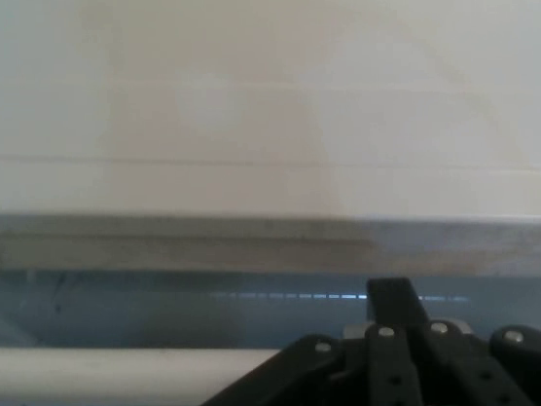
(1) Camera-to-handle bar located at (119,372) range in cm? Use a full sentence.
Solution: The picture puts the handle bar located at (119,372) at a depth of 17.9 cm.
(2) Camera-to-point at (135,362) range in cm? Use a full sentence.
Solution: The picture puts the point at (135,362) at a depth of 18.0 cm.
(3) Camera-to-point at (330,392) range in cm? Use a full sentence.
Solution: The picture puts the point at (330,392) at a depth of 12.5 cm.
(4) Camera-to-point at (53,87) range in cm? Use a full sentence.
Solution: The picture puts the point at (53,87) at a depth of 21.4 cm.
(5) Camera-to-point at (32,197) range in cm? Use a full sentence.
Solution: The picture puts the point at (32,197) at a depth of 19.8 cm.
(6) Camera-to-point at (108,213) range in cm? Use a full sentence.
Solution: The picture puts the point at (108,213) at a depth of 19.7 cm.
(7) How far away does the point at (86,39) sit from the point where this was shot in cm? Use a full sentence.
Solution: From where the picture was taken, the point at (86,39) is about 22.2 cm away.
